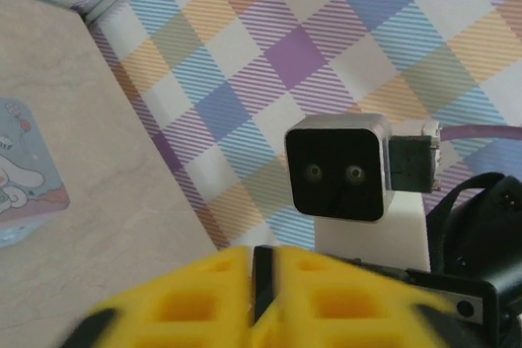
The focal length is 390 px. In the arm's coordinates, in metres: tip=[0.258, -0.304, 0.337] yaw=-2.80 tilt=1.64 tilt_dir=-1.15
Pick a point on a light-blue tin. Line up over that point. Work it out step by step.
Light-blue tin: pixel (0, 168)
Where the gripper would land: below the picture
Error right in the picture ≈ -0.072 m
Error up in the picture ≈ 0.224 m
Picture right, in the arm's axes = (cos(yaw), sin(yaw)) = (cos(-2.80), sin(-2.80)) = (-0.942, -0.335)
Picture up, in the arm's axes = (-sin(yaw), cos(yaw)) = (0.335, -0.942)
Move = error right × picture right + error up × picture up = -0.072 × (-0.942, -0.335) + 0.224 × (0.335, -0.942) = (0.143, -0.187) m
New position = tip + move = (0.258, -0.304) + (0.143, -0.187) = (0.401, -0.491) m
Length of the move = √(0.143² + (-0.187)²) = 0.235 m
Lined up before moving (within 0.02 m)? 0.235 ≥ 0.02, so no
